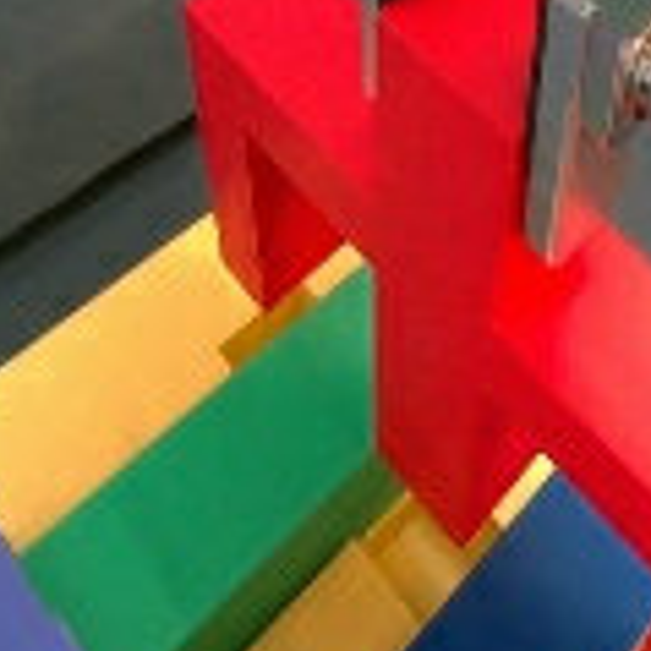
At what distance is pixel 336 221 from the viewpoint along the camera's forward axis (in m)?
0.18

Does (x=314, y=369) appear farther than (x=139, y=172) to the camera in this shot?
No

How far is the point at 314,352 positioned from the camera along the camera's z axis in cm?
23.4

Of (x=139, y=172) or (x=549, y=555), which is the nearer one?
(x=549, y=555)

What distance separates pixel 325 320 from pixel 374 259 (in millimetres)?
65

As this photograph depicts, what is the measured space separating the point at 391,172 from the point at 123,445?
0.13 meters

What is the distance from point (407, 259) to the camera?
164 mm

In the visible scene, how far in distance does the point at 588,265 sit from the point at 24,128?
0.26 meters

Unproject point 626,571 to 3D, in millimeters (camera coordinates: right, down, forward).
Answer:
(74, 46, 205)

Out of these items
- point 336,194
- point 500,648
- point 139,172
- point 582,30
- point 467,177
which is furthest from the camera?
point 139,172

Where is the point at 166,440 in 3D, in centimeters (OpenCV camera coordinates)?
(-3.9, 2.1, 22.0)

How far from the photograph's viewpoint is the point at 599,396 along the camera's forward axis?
0.14m

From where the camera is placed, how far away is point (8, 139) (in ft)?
1.13

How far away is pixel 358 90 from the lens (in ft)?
0.58

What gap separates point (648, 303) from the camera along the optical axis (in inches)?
5.92

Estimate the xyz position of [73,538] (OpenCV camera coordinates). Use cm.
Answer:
(-5.8, 3.7, 20.9)

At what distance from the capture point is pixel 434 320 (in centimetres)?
16.6

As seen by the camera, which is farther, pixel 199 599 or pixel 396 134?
pixel 199 599

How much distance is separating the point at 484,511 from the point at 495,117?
94 millimetres

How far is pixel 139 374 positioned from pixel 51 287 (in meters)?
0.10

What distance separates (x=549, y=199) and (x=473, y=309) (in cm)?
3.4

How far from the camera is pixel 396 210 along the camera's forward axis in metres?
0.16

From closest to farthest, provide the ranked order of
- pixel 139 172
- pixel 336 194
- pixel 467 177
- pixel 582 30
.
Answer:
pixel 582 30 < pixel 467 177 < pixel 336 194 < pixel 139 172
